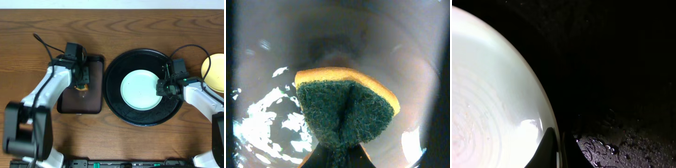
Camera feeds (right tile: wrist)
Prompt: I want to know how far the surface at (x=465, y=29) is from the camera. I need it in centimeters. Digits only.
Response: 9.9

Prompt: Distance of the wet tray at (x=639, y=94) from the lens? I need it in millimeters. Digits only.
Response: 92

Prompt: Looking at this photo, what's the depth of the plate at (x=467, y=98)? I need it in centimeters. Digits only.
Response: 10.8

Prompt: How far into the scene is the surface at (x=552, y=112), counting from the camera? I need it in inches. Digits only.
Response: 3.9

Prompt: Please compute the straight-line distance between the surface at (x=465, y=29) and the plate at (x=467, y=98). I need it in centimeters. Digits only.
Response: 5.0

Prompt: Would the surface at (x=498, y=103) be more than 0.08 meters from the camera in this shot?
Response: Yes

